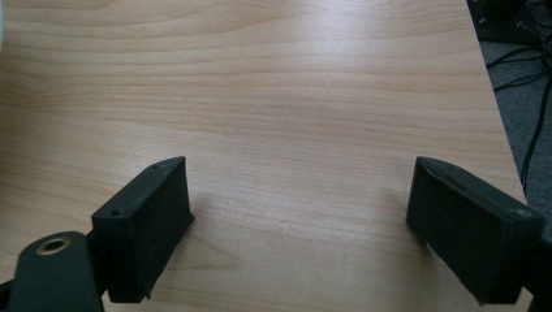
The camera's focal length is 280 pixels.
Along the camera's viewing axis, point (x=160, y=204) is 7.3 cm out.
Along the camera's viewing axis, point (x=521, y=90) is 110.9 cm out.
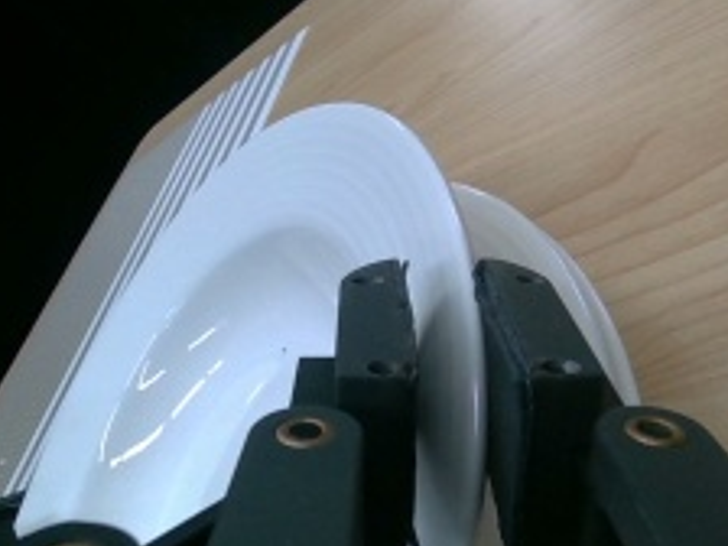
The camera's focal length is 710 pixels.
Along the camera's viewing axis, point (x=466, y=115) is 28.9 cm out.
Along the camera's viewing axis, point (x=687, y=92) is 20.1 cm out.
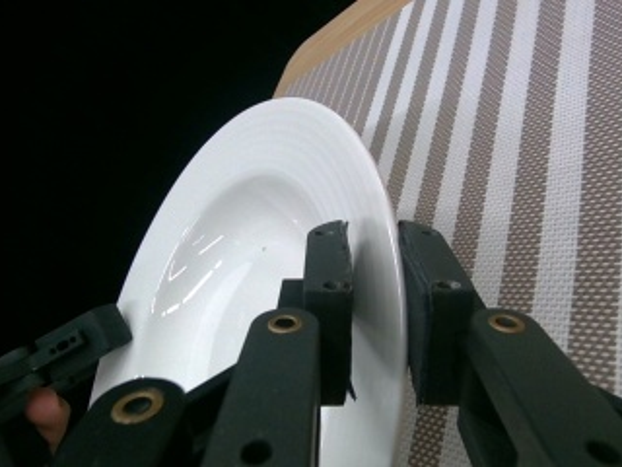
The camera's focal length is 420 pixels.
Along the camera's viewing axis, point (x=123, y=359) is 22.6 cm out.
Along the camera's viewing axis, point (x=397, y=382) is 7.8 cm out.
